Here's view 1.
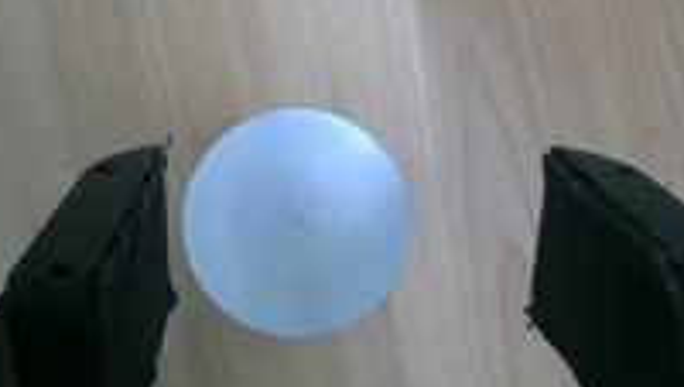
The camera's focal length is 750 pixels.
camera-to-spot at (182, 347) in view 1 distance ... 7.2 inches
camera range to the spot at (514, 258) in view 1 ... 7.5 inches
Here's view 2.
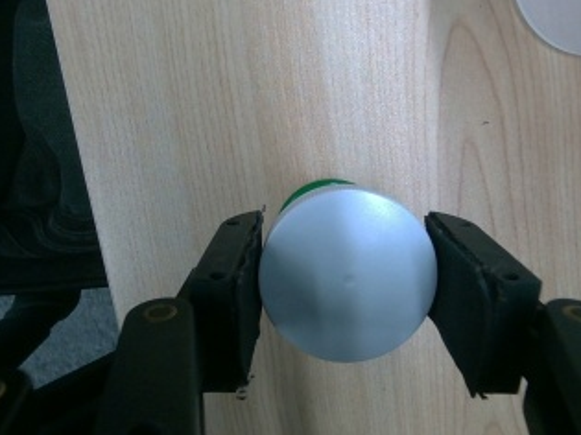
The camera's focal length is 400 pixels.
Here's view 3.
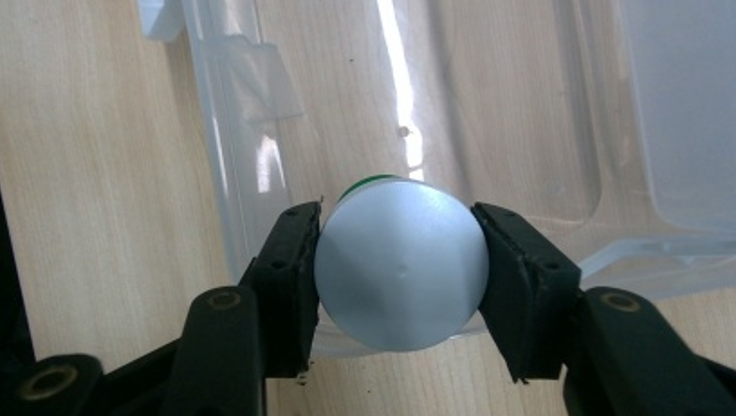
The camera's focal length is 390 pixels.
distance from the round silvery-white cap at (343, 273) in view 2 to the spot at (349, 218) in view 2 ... 0.5 inches
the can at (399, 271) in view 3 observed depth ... 3.4 inches
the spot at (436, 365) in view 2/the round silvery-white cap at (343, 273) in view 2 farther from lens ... The spot at (436, 365) in view 2
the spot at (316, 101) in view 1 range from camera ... 7.2 inches
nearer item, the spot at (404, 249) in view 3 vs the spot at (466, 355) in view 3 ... The spot at (404, 249) in view 3
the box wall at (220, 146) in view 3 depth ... 8.4 inches
